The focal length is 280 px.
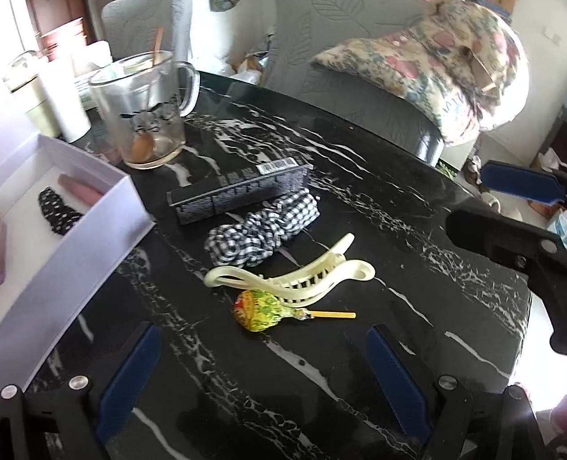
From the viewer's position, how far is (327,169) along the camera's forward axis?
10.48 inches

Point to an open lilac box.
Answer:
[37,258]

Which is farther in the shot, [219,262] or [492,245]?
[219,262]

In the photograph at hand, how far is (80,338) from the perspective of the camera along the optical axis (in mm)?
150

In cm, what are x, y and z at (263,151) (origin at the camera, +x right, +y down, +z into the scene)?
(-2.0, -8.2, 27.9)

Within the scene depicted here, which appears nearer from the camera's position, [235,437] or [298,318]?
[235,437]

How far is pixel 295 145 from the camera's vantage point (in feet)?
0.95

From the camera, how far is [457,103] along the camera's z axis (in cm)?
32.0

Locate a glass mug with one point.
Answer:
(147, 117)

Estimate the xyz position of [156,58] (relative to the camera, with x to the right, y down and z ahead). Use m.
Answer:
(-0.123, -0.178, 0.218)

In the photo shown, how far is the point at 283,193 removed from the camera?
0.24m

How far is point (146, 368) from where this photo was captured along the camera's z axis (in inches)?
3.36

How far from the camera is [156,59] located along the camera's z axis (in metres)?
0.22

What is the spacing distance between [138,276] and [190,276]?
42mm

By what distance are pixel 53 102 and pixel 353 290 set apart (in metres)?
0.43

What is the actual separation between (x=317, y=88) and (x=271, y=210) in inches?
15.79

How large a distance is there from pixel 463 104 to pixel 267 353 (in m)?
0.42

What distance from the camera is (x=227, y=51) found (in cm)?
186.4

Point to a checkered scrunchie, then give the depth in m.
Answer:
(262, 232), 0.188 m

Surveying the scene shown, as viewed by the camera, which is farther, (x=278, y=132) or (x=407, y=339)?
(x=278, y=132)

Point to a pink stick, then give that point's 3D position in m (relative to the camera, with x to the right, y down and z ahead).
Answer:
(80, 184), at (-0.204, -0.050, 0.222)

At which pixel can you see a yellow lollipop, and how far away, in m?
(262,315), 0.153 m

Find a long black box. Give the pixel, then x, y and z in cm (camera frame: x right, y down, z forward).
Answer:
(239,189), at (-3.4, -3.2, 21.4)
